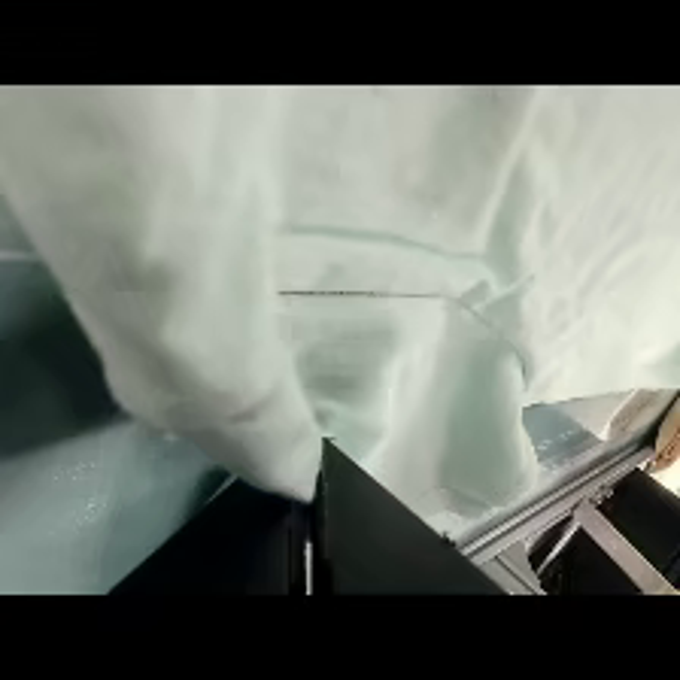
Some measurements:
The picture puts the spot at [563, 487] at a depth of 53.5 cm.
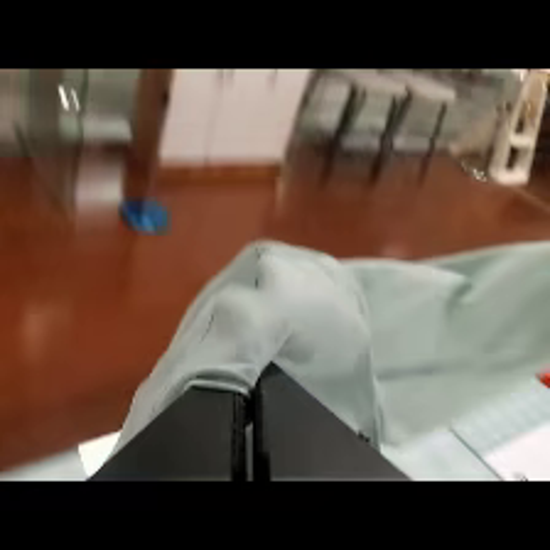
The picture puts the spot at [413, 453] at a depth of 95.2 cm.
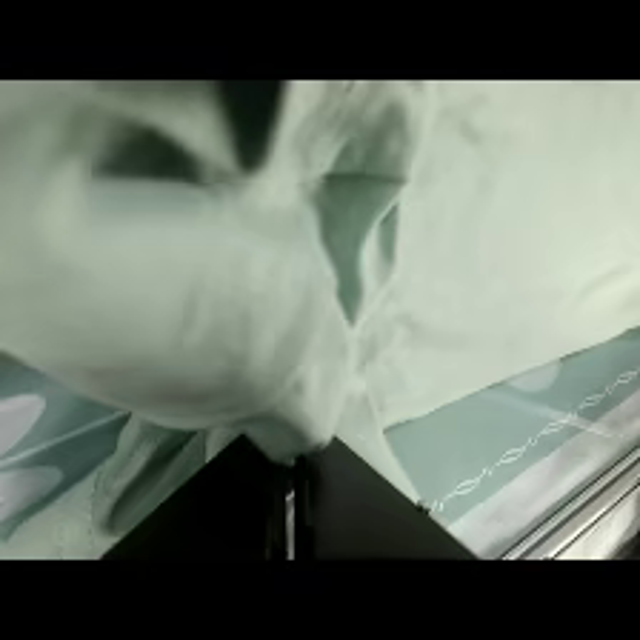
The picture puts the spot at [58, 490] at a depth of 16.7 cm.
